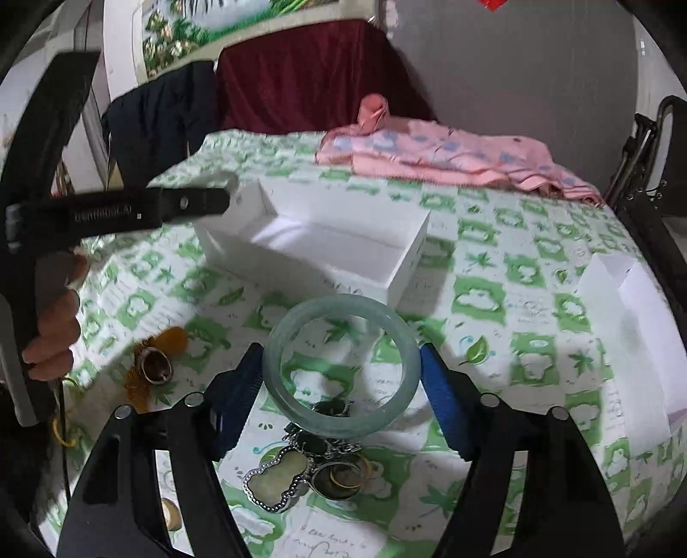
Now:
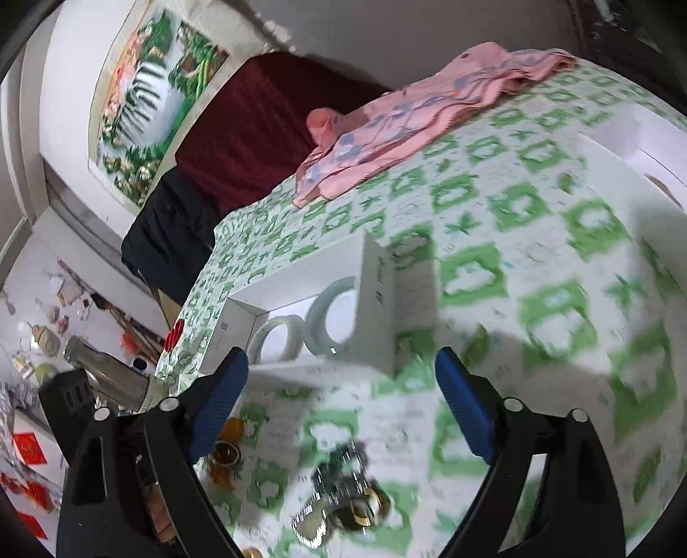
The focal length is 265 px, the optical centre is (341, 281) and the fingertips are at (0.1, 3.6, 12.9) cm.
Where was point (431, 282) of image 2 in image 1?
[445, 287]
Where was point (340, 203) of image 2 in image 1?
[364, 182]
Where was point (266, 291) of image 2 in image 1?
[291, 198]
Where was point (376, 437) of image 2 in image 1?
[373, 399]
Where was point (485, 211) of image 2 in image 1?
[500, 260]
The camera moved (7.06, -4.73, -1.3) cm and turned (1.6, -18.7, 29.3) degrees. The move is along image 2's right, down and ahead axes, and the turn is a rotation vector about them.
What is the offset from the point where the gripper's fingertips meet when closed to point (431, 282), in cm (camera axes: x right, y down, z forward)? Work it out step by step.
Match in image 1: (445, 287)
Lens distortion: small
Without the rotation = (445, 287) rotated by (-1.6, 18.7, -29.3) degrees = (548, 209)
Shift in x = 548 − 431 = 117 px
Pixels from centre = 548 − 341 = 207 px
Depth = (focal length × move right − pixels from centre × move ahead) ÷ shift = (265 × 7.06 − 207 × (-1.3)) ÷ 117 = (1870.9 − (-269.1)) ÷ 117 = 2140 ÷ 117 = 18.3 cm
Right of the camera ≈ 6.5 cm
Down from the camera ≈ 0.1 cm
From the fingertips = (right, down, depth) − fingertips = (6.5, 0.1, 18.3) − (0.1, 3.6, 12.9) = (6.4, -3.5, 5.4) cm
Between the fingers? no
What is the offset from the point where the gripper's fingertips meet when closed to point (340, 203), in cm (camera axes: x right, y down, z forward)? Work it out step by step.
Match in image 1: (364, 182)
Lens distortion: small
Without the rotation = (364, 182) rotated by (-1.6, 18.7, -29.3) degrees = (398, 165)
Shift in x = 398 − 340 = 58 px
Pixels from centre = 398 − 341 = 57 px
Depth = (focal length × move right − pixels from centre × move ahead) ÷ shift = (265 × 7.06 − 57 × (-1.3)) ÷ 58 = (1870.9 − (-74.1)) ÷ 58 = 1945 ÷ 58 = 33.5 cm
Right of the camera ≈ -0.1 cm
Down from the camera ≈ -10.2 cm
From the fingertips = (right, down, depth) − fingertips = (-0.1, -10.2, 33.5) − (0.1, 3.6, 12.9) = (-0.2, -13.8, 20.6) cm
Between the fingers? no
